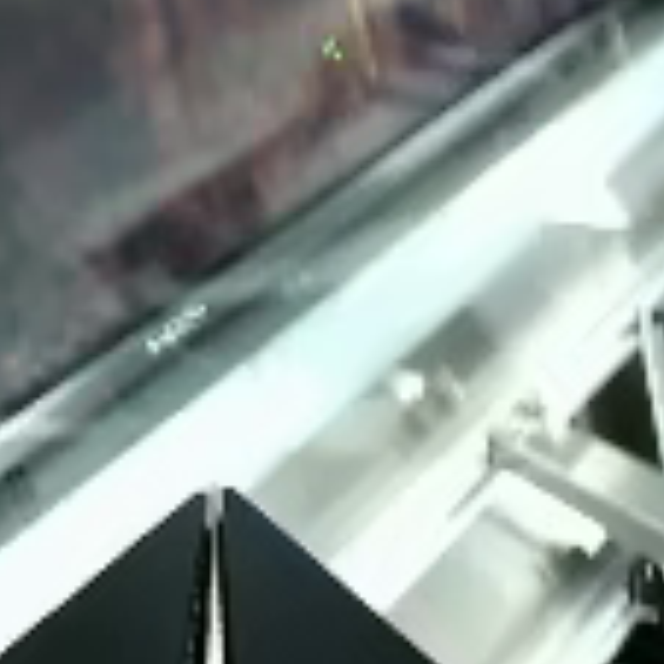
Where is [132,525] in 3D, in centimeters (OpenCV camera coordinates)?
(-6.4, 6.2, 44.8)

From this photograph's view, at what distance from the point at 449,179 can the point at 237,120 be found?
4.85 inches

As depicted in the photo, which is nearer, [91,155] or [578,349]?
[91,155]

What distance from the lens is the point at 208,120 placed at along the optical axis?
47.2 centimetres

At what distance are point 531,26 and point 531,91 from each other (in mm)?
28

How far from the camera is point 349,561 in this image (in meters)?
0.52

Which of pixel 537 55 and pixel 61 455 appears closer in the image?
pixel 61 455

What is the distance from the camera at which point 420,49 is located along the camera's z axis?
0.56 meters

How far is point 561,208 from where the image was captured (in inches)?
24.87

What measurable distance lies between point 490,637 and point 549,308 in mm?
146

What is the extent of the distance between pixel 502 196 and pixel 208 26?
17.5 cm

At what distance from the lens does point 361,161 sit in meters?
0.54

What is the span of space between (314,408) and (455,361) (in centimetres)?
9.0

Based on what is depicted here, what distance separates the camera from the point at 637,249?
0.67m

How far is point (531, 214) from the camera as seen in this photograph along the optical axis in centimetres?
61.3

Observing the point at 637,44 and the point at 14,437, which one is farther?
the point at 637,44

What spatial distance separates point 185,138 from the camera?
46.4 centimetres

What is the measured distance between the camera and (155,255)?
46.3 cm

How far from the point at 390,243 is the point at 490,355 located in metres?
0.08

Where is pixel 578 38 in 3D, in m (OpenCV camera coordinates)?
(0.110, -0.132, 0.645)

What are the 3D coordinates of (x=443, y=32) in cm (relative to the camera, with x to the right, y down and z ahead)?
(4.4, -11.9, 56.7)
